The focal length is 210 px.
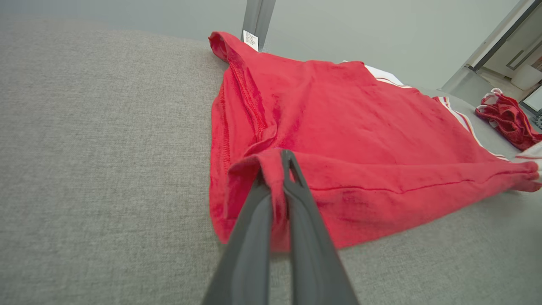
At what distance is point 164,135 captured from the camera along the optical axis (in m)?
0.160

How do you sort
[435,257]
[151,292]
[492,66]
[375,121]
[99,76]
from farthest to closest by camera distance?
[492,66]
[375,121]
[99,76]
[435,257]
[151,292]

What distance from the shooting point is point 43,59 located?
183mm

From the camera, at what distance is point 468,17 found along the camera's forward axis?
29.32 inches

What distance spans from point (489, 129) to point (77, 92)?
0.674 metres

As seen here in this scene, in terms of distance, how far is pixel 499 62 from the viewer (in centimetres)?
324.2

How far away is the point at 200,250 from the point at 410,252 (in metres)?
0.156

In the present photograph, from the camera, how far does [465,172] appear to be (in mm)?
218

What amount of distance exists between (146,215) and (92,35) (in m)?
0.252

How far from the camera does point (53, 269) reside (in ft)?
0.307

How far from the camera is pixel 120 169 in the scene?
0.438 feet

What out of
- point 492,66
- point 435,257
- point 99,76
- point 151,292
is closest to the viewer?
point 151,292

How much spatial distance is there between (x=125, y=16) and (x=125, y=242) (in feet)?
2.079

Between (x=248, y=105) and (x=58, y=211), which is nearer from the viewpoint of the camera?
(x=58, y=211)

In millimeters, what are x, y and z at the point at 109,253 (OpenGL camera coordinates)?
(-85, -56, -104)

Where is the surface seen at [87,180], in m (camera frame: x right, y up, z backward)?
(-0.113, -0.021, -0.123)

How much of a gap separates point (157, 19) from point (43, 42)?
1.338ft

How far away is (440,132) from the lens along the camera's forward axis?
30.1 cm

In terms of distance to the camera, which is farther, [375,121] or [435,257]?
[375,121]

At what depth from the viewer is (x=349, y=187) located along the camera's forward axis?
0.156 metres

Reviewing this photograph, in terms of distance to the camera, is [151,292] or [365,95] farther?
[365,95]

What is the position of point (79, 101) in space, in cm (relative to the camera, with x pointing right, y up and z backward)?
(-15.5, 3.7, -16.0)

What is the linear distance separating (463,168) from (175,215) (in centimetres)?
28.8
